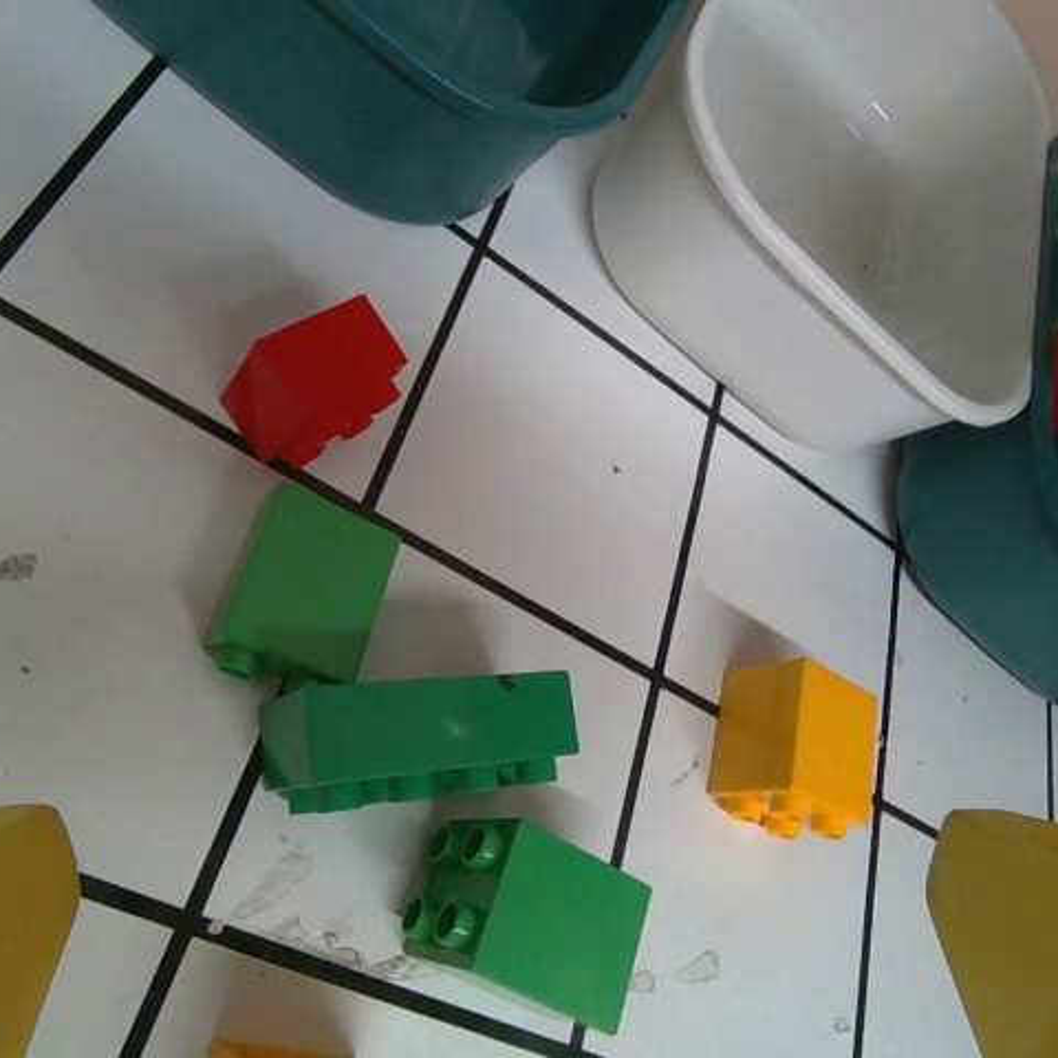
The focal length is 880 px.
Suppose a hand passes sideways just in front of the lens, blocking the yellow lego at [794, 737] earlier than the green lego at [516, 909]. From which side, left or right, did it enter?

right

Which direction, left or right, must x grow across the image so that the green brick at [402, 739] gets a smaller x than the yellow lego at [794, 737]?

right

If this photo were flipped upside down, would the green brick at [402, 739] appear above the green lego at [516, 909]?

no

